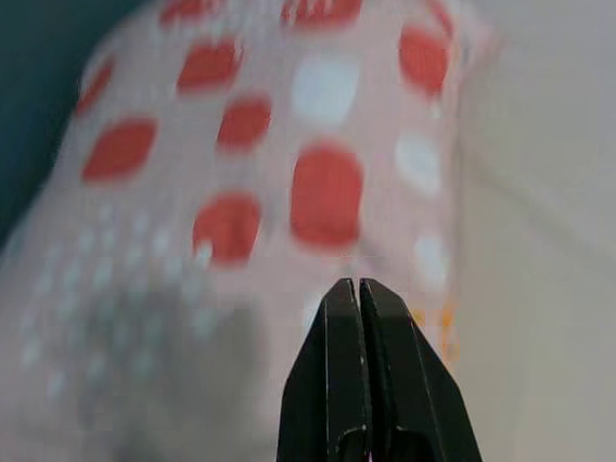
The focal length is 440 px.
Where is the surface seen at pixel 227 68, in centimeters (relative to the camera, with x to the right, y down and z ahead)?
(-6.0, -12.0, 33.3)

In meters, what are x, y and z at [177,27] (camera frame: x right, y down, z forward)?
(-0.108, -0.168, 0.373)

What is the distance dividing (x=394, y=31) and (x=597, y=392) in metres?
0.310

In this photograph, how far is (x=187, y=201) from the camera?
0.285m

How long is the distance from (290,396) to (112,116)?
1.084 feet

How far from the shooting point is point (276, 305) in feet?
0.816

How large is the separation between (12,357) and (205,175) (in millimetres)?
154

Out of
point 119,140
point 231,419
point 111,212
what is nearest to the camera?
point 231,419

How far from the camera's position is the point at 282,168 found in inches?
11.20

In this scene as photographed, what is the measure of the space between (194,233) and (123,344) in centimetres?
7.3

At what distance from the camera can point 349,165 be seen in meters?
0.288

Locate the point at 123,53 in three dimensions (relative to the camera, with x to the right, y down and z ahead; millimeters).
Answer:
(-156, -150, 384)

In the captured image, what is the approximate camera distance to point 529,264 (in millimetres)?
380

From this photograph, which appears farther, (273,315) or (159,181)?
(159,181)

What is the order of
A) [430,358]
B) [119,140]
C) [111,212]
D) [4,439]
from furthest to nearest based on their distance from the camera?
[119,140]
[111,212]
[4,439]
[430,358]

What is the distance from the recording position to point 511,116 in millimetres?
465

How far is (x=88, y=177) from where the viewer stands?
0.322 metres

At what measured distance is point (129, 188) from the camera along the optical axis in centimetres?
30.2

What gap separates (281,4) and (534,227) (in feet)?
0.955

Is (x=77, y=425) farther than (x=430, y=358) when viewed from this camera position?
Yes

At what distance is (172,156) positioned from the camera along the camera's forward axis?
305mm

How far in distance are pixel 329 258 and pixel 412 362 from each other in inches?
7.34
